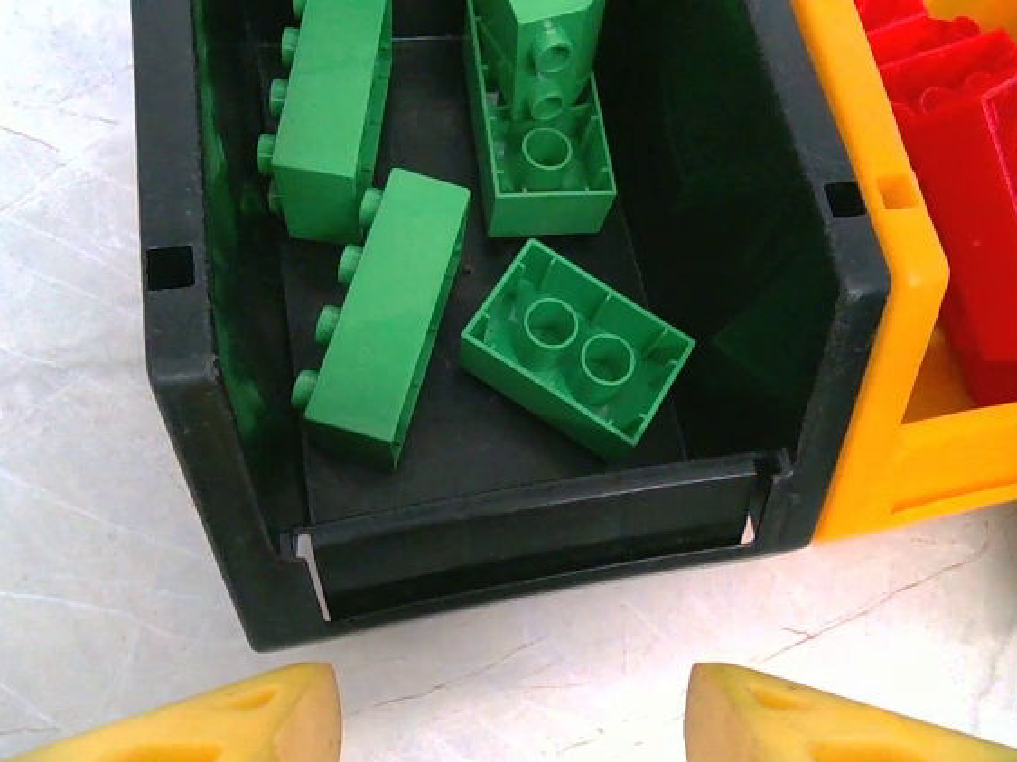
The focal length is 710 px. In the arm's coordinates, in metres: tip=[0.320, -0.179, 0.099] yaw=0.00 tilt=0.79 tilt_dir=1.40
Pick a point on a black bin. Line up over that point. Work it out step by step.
Black bin: pixel (519, 551)
Spot straight below the gripper: (455, 689)
Gap right in the picture ≈ 0.009 m
Gap up in the picture ≈ 0.027 m
Picture right, in the arm's axes = (cos(yaw), sin(yaw)) = (cos(0.00), sin(0.00)) = (1.000, 0.000)
Picture up, in the arm's axes = (-sin(yaw), cos(yaw)) = (0.000, 1.000)
Move = gap right · picture right + gap up · picture up = 0.009 · (1.000, 0.000) + 0.027 · (0.000, 1.000) = (0.009, 0.027) m
New position = tip + move = (0.320, -0.179) + (0.009, 0.027) = (0.329, -0.152) m
Length of the move = √(0.009² + 0.027²) = 0.028 m
Lined up before moving (within 0.02 m)? 0.028 ≥ 0.02, so no
